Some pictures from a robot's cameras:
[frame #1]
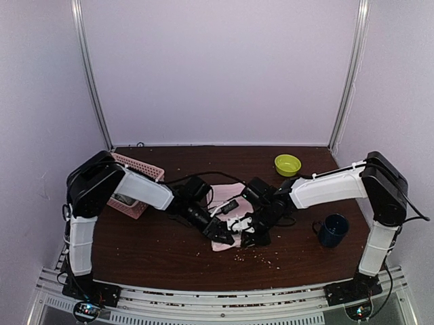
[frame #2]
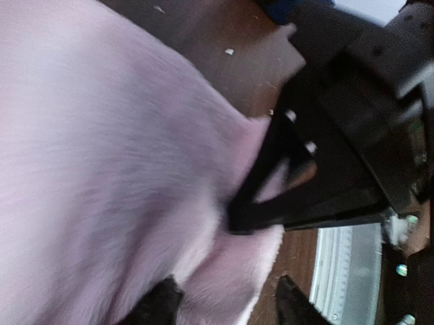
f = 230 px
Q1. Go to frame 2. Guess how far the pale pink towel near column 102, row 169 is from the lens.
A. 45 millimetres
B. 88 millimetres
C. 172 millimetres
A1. B

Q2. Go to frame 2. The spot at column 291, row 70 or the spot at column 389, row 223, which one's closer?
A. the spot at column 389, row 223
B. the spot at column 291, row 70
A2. B

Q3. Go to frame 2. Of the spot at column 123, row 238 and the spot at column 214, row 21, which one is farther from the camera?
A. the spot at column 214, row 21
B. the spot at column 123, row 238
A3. A

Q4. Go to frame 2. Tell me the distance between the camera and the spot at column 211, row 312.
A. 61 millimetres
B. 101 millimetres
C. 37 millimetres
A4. B

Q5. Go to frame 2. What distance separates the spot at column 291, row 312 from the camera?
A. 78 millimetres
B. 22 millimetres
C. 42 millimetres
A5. A

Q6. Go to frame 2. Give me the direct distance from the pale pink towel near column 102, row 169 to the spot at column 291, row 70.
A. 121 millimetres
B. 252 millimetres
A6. B

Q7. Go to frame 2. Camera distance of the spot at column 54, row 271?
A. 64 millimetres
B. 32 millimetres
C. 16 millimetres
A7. A

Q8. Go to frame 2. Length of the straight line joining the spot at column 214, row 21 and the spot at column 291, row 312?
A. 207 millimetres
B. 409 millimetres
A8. A

